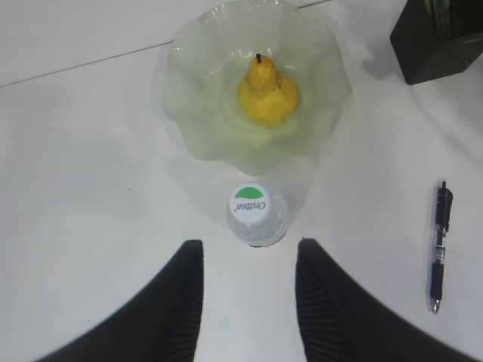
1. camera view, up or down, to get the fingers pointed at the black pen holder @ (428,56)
Up
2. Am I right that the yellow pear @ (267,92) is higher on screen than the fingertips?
Yes
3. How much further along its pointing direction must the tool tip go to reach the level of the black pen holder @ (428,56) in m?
About 0.320 meters
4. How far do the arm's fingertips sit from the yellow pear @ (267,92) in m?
About 0.317 meters
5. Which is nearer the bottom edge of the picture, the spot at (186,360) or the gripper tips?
The spot at (186,360)
